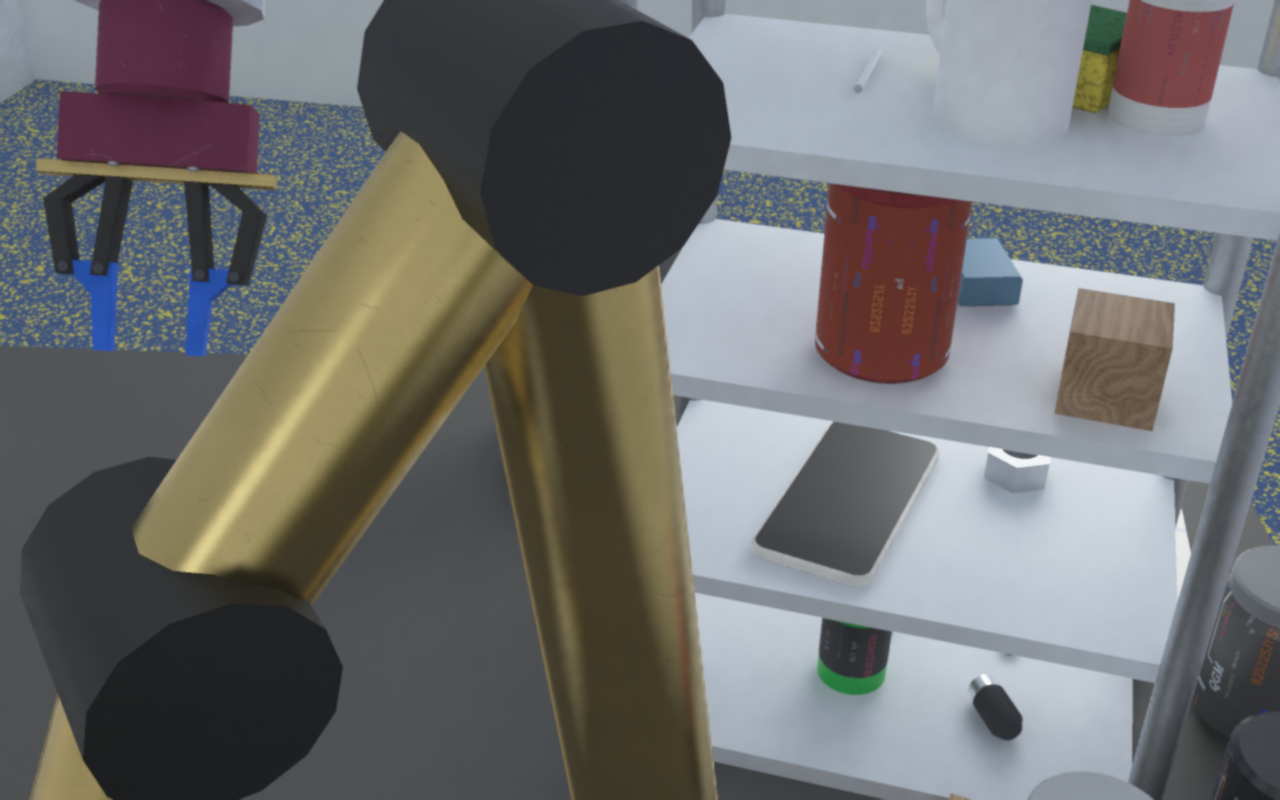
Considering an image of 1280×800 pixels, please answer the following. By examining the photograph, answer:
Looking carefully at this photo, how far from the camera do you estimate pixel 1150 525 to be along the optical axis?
35.76 inches

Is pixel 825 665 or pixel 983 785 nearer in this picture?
pixel 983 785

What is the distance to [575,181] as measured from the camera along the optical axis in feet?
1.177

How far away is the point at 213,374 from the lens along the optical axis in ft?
4.335

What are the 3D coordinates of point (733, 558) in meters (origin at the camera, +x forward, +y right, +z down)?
(0.876, 0.056, 0.094)

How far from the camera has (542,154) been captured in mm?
350

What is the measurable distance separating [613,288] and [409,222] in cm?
5.9

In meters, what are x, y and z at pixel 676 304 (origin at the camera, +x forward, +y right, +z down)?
(0.857, 0.021, -0.056)

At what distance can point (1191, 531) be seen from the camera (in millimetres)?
1147

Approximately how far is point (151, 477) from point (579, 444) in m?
0.126

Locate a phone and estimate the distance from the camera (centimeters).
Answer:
(846, 503), 90.9 centimeters

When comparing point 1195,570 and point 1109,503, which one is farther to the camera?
point 1109,503

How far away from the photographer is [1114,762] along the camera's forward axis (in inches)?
36.40

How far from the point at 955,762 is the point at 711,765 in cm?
43.0

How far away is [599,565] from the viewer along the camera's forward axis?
17.72 inches

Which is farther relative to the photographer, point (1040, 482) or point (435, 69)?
point (1040, 482)

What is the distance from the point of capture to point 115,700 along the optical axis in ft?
1.241

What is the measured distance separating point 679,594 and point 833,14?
3.477 m
